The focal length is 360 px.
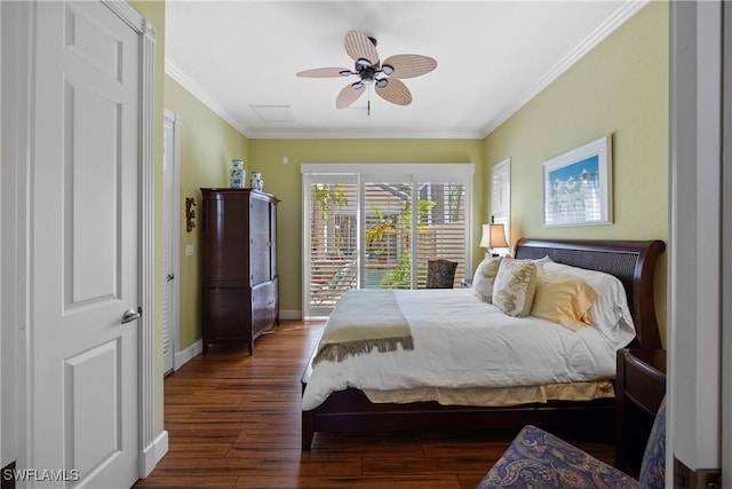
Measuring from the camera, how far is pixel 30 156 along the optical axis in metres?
1.27

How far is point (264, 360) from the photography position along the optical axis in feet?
12.1

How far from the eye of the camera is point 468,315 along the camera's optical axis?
2508 mm

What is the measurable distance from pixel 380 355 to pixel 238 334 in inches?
88.6

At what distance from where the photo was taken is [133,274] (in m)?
1.82

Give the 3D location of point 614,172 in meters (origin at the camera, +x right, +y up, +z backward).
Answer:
(1.75, 0.51, -2.54)

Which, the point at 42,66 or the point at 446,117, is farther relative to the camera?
the point at 446,117

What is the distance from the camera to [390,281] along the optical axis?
530 centimetres

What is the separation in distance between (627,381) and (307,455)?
68.5 inches

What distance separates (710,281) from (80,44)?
2105 mm

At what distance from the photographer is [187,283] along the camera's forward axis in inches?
143

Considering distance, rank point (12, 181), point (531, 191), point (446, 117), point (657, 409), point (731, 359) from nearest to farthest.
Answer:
1. point (731, 359)
2. point (12, 181)
3. point (657, 409)
4. point (531, 191)
5. point (446, 117)

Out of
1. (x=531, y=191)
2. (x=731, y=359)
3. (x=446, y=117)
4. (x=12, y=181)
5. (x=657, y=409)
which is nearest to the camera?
(x=731, y=359)

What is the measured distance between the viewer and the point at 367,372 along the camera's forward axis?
2.12 metres

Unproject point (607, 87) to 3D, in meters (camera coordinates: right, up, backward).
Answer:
(1.73, 1.12, -2.59)

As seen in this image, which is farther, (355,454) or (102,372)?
(355,454)

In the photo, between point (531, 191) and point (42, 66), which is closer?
point (42, 66)

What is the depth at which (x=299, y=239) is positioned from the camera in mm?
5355

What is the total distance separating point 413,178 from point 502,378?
364 cm

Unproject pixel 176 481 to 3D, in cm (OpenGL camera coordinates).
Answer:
(-99, -124, -189)

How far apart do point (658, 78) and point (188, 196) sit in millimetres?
3861

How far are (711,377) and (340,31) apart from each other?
2945mm

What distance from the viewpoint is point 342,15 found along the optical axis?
8.30 feet
